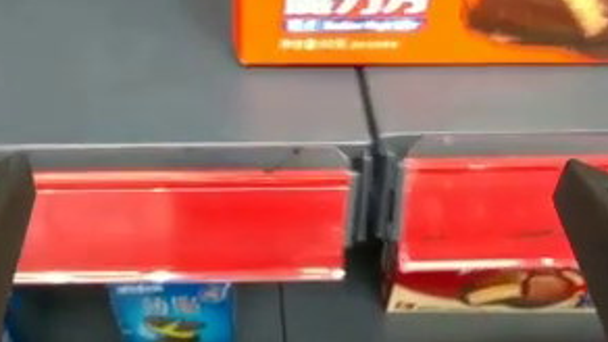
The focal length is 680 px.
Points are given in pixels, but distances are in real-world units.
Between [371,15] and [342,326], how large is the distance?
0.438 metres

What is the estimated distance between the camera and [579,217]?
0.392 ft

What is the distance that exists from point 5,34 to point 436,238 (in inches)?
7.09

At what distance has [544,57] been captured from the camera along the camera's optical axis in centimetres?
25.9

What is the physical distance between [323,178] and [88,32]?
11.2cm

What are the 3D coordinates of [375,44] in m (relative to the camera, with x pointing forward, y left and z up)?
(0.250, -0.025, 0.045)

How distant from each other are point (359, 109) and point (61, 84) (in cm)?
10.7

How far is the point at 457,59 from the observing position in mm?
257

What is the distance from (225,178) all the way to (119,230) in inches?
1.65

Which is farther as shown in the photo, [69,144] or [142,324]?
[142,324]

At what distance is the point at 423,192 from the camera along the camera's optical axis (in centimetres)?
23.6

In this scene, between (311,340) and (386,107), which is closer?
(386,107)

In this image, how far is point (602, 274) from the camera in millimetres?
111

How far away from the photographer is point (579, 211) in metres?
0.120

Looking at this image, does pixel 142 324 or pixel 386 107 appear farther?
pixel 142 324

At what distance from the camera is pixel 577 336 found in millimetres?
643

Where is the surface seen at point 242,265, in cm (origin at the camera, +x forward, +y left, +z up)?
(24.4, 2.3, -3.4)

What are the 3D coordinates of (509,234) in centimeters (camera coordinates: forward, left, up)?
(24.6, -7.1, -2.2)

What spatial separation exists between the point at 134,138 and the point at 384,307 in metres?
0.460

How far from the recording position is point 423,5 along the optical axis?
0.240 m

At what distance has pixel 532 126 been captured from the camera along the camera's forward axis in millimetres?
241
